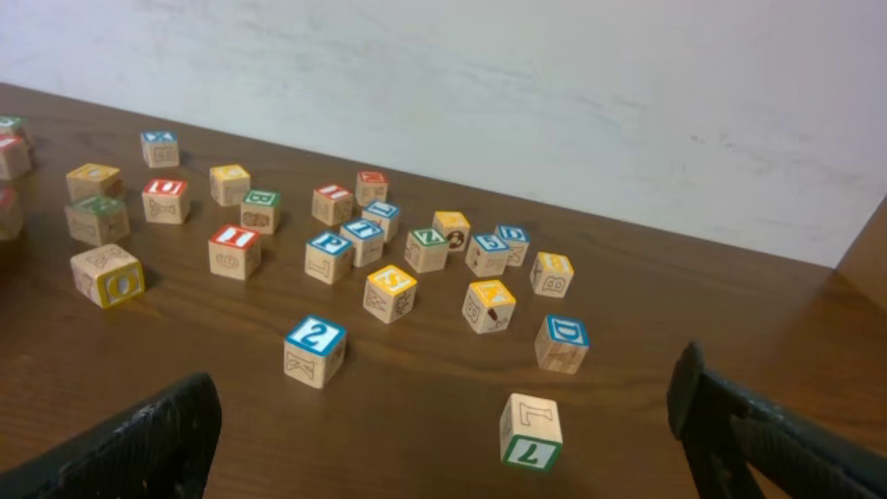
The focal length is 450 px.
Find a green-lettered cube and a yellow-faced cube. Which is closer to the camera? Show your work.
Green-lettered cube: pixel (531, 438), depth ≈ 26.1 cm
Yellow-faced cube: pixel (390, 293), depth ≈ 34.3 cm
Depths: 26.1 < 34.3
Answer: green-lettered cube
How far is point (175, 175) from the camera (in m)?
0.48
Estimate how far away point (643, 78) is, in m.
0.54
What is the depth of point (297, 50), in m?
0.55
